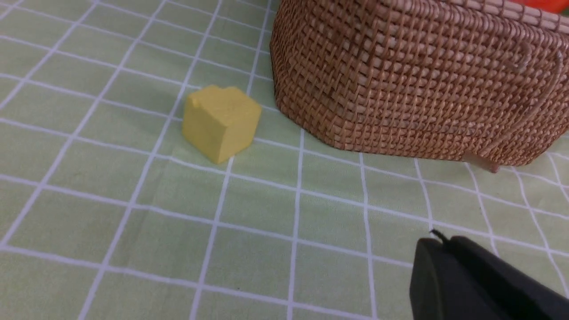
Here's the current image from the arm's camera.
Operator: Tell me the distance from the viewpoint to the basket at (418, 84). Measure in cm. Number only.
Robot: 26.6
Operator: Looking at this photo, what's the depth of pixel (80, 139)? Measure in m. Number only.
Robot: 0.242
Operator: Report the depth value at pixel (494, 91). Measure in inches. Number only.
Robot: 11.0
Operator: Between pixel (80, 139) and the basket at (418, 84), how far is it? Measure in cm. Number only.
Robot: 21.6
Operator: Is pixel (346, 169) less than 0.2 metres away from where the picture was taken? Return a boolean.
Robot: false
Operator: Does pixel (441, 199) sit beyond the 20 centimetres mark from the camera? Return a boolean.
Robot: true
